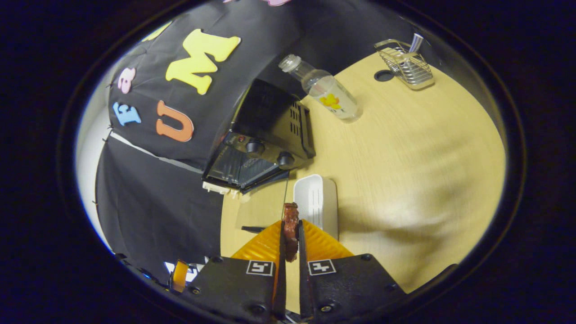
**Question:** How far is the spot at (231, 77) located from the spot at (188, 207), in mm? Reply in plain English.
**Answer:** The spot at (188, 207) lies at a distance from the spot at (231, 77) of about 935mm.

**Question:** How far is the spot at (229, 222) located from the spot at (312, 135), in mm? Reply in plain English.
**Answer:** The spot at (312, 135) lies at a distance from the spot at (229, 222) of about 665mm.

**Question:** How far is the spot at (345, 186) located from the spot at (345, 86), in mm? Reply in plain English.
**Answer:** The spot at (345, 86) lies at a distance from the spot at (345, 186) of about 316mm.

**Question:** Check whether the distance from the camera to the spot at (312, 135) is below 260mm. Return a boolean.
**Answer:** False

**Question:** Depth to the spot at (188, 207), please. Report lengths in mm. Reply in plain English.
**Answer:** The camera is separated from the spot at (188, 207) by 791mm.

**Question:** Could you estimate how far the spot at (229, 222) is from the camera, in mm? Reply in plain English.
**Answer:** The spot at (229, 222) lies at roughly 685mm from the camera.

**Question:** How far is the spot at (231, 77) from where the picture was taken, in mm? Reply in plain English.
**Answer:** The z-distance from the camera to the spot at (231, 77) is 460mm.

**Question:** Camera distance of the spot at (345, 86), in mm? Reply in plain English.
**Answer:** The depth of the spot at (345, 86) is 327mm.

